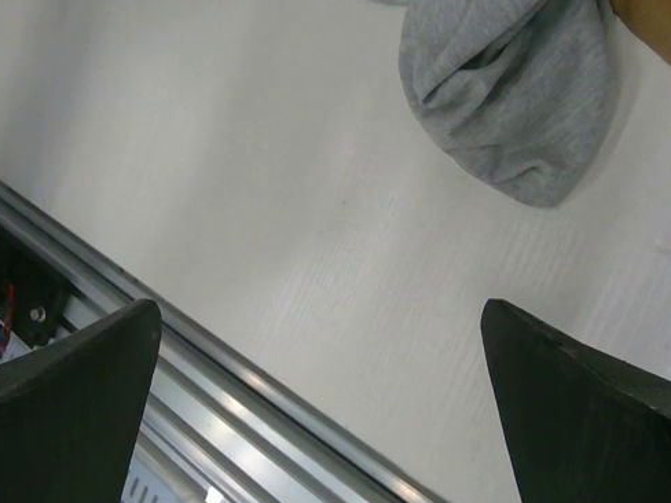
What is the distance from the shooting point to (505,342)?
0.13m

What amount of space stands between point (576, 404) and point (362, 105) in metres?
0.27

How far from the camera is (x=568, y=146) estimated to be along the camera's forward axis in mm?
270

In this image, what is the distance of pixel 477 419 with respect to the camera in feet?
0.98

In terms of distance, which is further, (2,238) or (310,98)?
(2,238)

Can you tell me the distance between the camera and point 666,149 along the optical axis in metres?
0.26

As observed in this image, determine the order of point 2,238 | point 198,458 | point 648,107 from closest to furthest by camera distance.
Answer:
1. point 648,107
2. point 198,458
3. point 2,238

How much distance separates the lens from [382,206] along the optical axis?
1.084 ft

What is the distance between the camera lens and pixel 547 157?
0.27 m

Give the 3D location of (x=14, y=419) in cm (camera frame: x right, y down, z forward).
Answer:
(-4.8, 2.5, 8.0)

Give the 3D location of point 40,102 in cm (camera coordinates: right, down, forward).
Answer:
(-27.9, -14.1, 50.1)

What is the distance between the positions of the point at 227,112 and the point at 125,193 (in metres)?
0.12

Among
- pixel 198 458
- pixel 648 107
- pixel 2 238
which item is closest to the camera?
pixel 648 107

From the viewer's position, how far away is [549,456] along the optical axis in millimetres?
107

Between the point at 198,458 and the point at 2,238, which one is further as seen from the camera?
the point at 2,238

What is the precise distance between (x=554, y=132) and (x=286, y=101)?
178 mm

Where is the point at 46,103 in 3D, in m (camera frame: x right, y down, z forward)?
(-0.272, -0.139, 0.497)

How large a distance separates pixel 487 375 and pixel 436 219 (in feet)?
0.30

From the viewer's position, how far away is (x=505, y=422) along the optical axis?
0.13 metres

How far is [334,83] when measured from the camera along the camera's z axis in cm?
34.9

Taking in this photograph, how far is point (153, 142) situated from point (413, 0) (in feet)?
0.77

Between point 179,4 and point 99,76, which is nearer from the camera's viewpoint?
point 179,4

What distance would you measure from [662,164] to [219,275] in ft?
0.92
